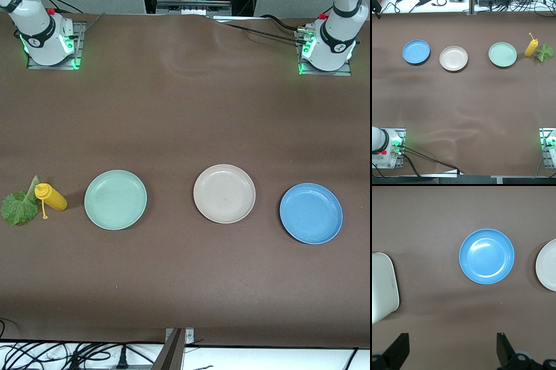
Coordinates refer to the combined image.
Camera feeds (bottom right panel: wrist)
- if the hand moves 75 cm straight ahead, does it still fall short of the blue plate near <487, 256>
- no
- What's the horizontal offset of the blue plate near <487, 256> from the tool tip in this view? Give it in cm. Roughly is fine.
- It comes to 10 cm to the right.
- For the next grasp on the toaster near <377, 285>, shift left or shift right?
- Left, judging by the image.
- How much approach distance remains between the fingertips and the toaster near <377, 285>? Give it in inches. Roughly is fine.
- It's 11 in.
